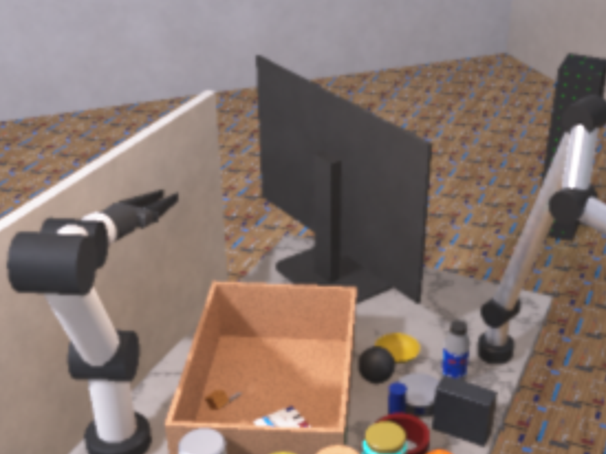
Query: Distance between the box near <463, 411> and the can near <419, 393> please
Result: 0.10 m
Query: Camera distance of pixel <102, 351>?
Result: 1.27 m
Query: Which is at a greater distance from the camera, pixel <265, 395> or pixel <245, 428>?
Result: pixel <265, 395>
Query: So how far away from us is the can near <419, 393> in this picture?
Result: 1.47 m
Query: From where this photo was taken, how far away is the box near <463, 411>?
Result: 1.39 m
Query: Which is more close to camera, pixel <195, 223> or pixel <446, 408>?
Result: pixel <446, 408>
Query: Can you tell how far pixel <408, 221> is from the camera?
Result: 1.57 m
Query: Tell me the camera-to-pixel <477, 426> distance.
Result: 1.39 m
